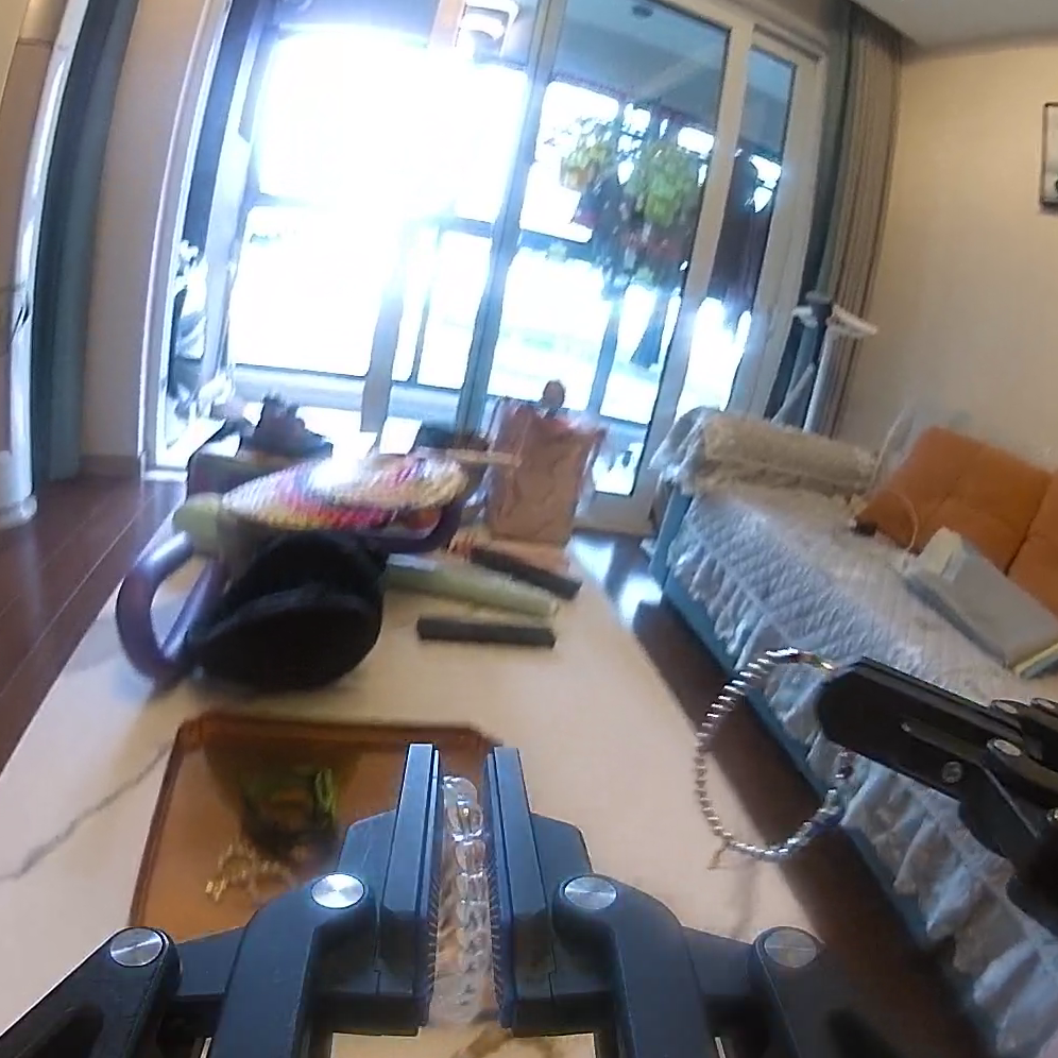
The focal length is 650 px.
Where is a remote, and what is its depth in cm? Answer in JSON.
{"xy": [485, 630], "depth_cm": 68.7}
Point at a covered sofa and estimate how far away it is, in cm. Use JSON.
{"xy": [829, 596], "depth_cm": 111.4}
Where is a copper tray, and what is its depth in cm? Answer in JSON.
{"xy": [181, 830], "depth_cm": 38.6}
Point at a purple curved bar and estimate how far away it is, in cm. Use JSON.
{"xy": [138, 620], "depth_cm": 46.5}
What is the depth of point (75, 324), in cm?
169.7
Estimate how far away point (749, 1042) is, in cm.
6.1
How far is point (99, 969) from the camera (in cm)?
6.2
